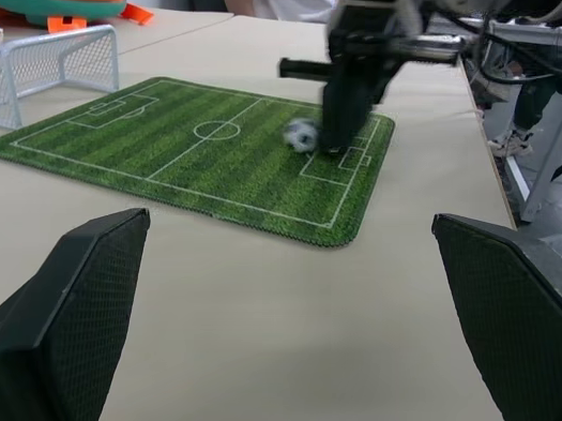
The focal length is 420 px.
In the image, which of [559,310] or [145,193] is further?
[145,193]

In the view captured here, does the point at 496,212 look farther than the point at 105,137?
No

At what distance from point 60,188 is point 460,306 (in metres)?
0.206

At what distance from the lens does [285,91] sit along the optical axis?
1.287 feet

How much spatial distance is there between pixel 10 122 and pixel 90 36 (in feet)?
0.312

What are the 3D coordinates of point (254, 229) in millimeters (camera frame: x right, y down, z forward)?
(-13, 9, 201)

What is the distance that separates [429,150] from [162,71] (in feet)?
0.928

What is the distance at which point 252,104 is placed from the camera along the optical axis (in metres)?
0.355

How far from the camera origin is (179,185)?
0.747 ft

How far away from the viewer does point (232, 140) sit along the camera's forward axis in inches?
11.20

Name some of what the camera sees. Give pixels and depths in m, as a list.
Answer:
- soccer ball [299,134]: 0.273 m

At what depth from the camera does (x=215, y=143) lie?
27.9 centimetres

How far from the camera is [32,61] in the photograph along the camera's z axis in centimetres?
32.6

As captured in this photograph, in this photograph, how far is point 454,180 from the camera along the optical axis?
0.844 ft

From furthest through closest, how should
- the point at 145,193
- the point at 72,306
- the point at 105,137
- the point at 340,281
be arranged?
1. the point at 105,137
2. the point at 145,193
3. the point at 340,281
4. the point at 72,306

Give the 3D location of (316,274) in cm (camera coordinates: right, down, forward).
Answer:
(1.4, 2.6, 17.6)

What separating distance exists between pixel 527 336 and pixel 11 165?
264mm

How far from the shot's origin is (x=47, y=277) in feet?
0.211
